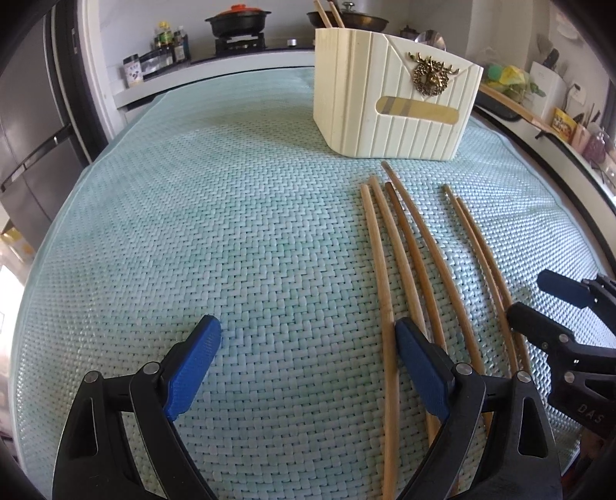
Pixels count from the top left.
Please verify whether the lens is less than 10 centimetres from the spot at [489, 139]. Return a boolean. false
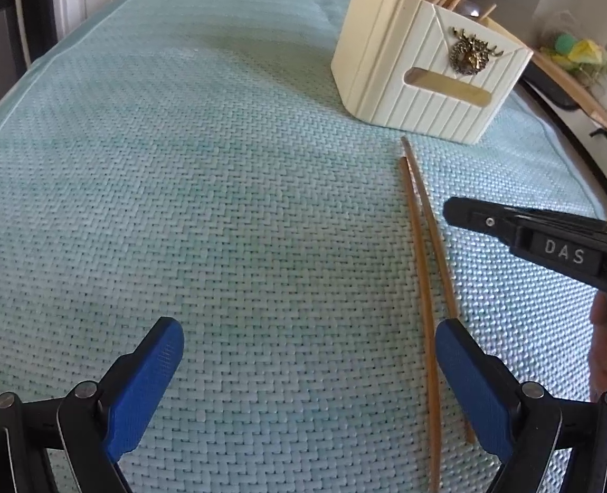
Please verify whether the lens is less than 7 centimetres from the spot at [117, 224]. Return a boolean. false
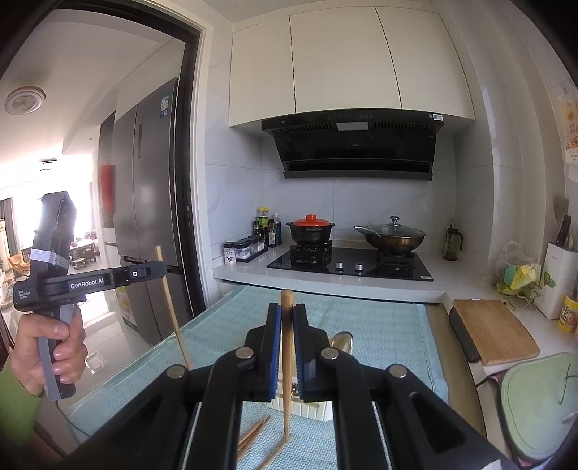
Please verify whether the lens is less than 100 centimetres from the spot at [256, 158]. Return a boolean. false
